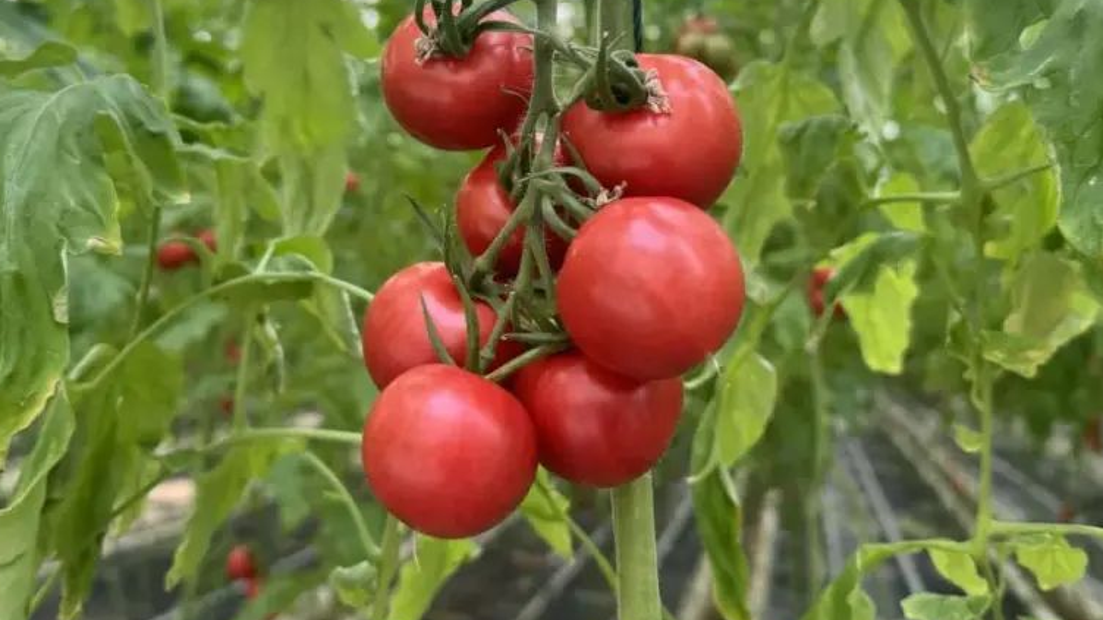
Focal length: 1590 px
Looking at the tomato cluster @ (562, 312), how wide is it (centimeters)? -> Approximately 11.7 centimetres
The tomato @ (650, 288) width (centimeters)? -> Approximately 6.2 centimetres
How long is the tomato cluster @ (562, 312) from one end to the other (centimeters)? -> Approximately 17.8 centimetres
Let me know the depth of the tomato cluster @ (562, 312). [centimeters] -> Approximately 54.0 centimetres
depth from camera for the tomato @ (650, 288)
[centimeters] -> Approximately 51.8 centimetres
